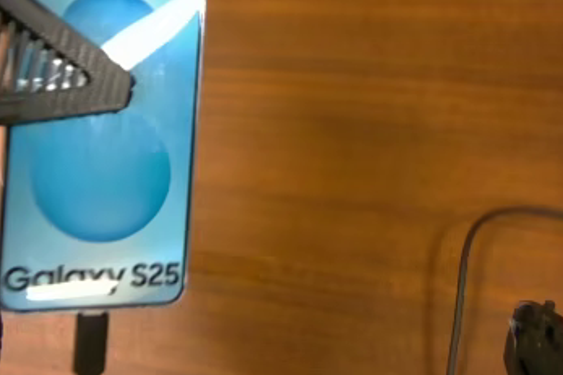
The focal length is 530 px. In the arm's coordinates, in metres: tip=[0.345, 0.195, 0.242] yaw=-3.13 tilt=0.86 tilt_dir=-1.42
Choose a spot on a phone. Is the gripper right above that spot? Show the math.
Phone: pixel (94, 205)
Where the gripper would land: (318, 353)
Error right in the picture ≈ -0.073 m
Error up in the picture ≈ 0.047 m
Picture right, in the arm's axes = (cos(yaw), sin(yaw)) = (cos(-3.13), sin(-3.13)) = (-1.000, -0.012)
Picture up, in the arm's axes = (-sin(yaw), cos(yaw)) = (0.012, -1.000)
Move = error right × picture right + error up × picture up = -0.073 × (-1.000, -0.012) + 0.047 × (0.012, -1.000) = (0.074, -0.046) m
New position = tip + move = (0.345, 0.195) + (0.074, -0.046) = (0.419, 0.149) m
Length of the move = √(0.074² + (-0.046)²) = 0.087 m
Lined up (within 0.02 m)? 0.087 ≥ 0.02, so no
